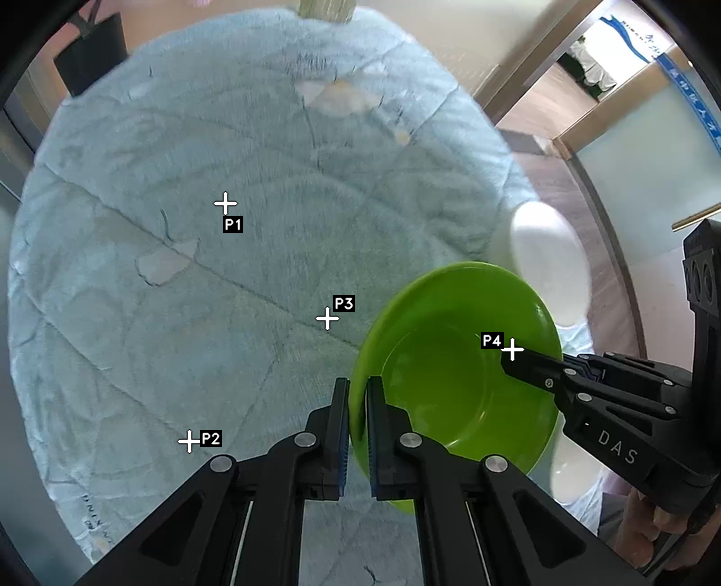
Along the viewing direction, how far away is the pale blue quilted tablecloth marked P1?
The camera depth at the pale blue quilted tablecloth marked P1 is 16cm.
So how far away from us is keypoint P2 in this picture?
The depth of keypoint P2 is 13cm.
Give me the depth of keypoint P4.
The distance from the camera to keypoint P4 is 14cm.
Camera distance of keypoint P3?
The camera depth at keypoint P3 is 16cm.
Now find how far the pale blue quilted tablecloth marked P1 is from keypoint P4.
The pale blue quilted tablecloth marked P1 lies at a distance from keypoint P4 of about 20cm.
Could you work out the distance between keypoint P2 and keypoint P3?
The estimated distance from keypoint P3 to keypoint P2 is 12cm.
